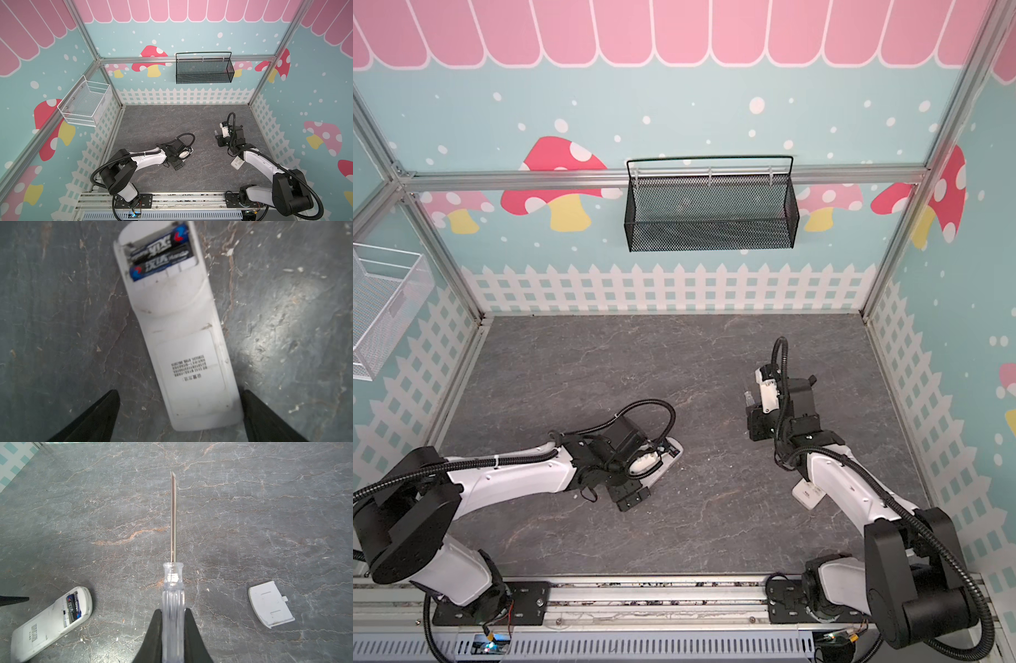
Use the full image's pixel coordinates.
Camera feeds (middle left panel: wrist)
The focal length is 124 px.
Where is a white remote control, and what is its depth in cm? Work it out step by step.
Position in the image: (183, 328)
Edge pixels: (142, 333), (218, 313)
Span in the image = sqrt((218 - 142)**2 + (333 - 313)**2) = 79 px
Physical span ~ 5.4 cm
Depth = focal length * physical span / span in the image = 124 * 5.4 / 79 = 8.5 cm
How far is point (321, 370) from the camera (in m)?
0.086
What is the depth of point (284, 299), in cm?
8.6
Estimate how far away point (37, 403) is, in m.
0.140
